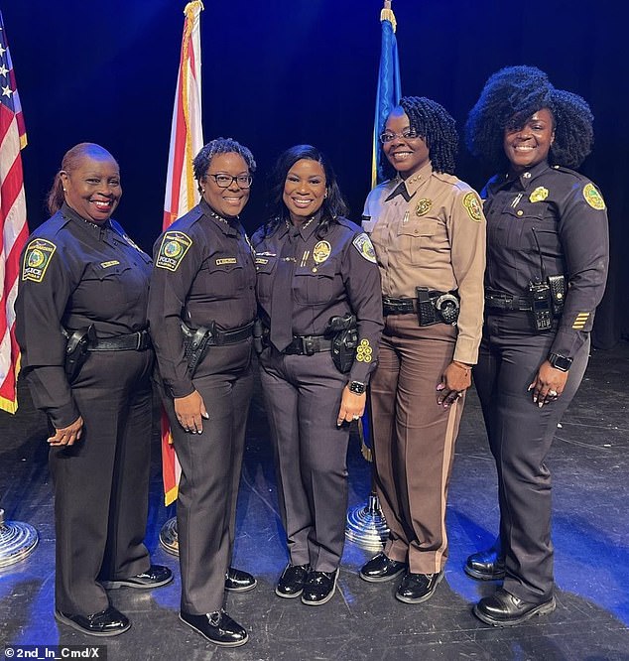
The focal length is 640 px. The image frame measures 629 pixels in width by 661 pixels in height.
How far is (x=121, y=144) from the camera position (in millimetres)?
5863

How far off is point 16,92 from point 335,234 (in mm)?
1624

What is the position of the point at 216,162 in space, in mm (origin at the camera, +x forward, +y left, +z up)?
(2045, 314, 541)

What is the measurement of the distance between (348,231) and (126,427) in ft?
3.38

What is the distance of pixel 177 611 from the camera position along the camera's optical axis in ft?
7.30

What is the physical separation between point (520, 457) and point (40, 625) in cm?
172

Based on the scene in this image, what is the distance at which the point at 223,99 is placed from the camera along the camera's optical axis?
19.5 feet

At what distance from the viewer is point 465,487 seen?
3299mm

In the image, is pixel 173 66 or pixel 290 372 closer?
pixel 290 372

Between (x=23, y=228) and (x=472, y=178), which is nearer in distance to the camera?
(x=23, y=228)

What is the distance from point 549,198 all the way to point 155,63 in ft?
15.3

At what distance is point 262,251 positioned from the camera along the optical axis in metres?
2.23

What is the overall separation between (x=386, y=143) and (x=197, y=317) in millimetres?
948

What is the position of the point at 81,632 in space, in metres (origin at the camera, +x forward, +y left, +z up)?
(2.10, 0.77, -1.00)

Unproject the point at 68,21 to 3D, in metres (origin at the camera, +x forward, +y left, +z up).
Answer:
(5.46, 2.11, 2.65)

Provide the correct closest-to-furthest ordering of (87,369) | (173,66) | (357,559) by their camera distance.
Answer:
(87,369), (357,559), (173,66)

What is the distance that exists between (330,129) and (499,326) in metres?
4.37

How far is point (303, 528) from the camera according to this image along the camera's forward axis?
2.36 meters

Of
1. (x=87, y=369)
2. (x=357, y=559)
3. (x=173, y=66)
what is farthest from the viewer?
(x=173, y=66)

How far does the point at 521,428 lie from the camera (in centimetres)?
216

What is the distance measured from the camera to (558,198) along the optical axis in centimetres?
209

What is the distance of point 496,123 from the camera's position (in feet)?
7.50

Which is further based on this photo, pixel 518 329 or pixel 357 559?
pixel 357 559
